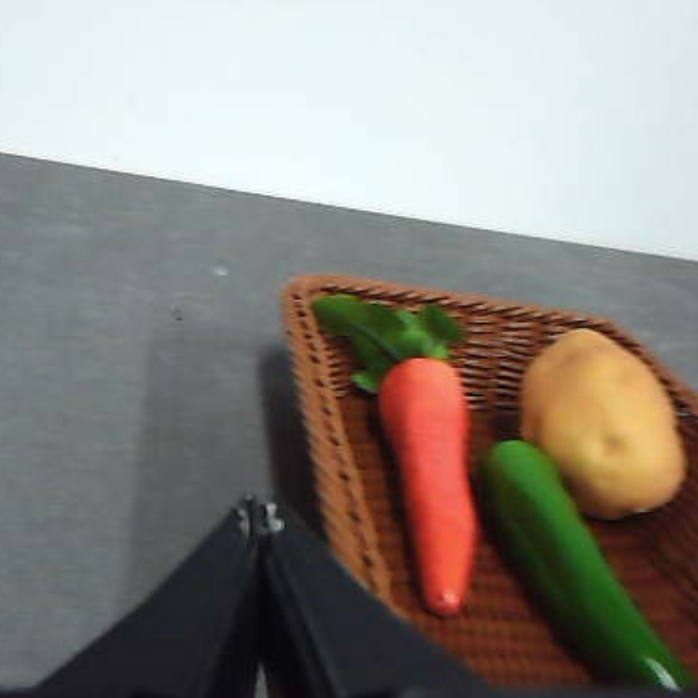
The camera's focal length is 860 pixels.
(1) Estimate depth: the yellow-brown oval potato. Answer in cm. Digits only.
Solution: 36.2
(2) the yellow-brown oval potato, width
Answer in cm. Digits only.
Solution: 6.1
